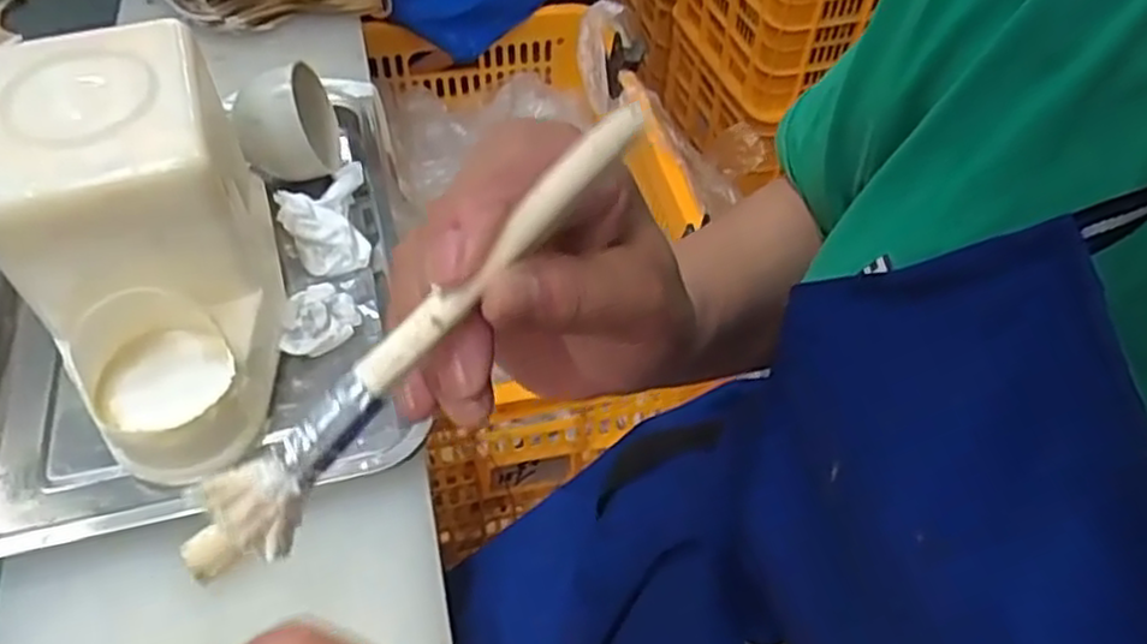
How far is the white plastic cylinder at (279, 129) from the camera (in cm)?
67.2
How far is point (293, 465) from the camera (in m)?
0.193
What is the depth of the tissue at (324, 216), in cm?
63.5
